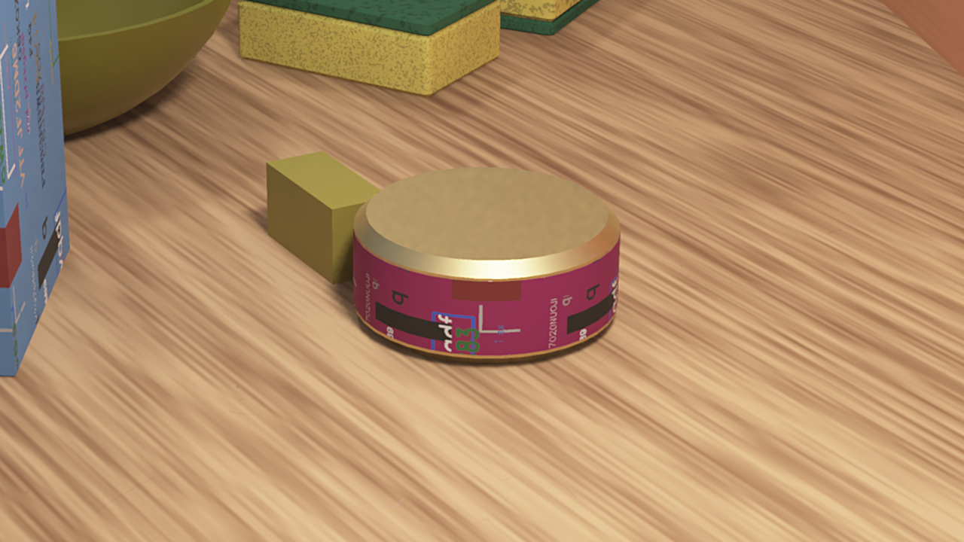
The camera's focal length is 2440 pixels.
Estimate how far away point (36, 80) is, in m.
0.763
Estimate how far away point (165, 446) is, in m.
0.702
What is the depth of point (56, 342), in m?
0.763
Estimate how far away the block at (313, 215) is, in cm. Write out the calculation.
Real size ≈ 3.5 cm
Opposite edges: (289, 251), (346, 167)
Apparent size = √((346 - 289)² + (251 - 167)²) = 102 px
Depth = focal length · real size / apparent size = 2440 · 3.5 / 102 = 83.7 cm
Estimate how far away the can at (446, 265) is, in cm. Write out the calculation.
Real size ≈ 8.3 cm
Opposite edges: (353, 265), (618, 265)
Apparent size = 618 - 353 = 265 px
Depth = focal length · real size / apparent size = 2440 · 8.3 / 265 = 76.4 cm
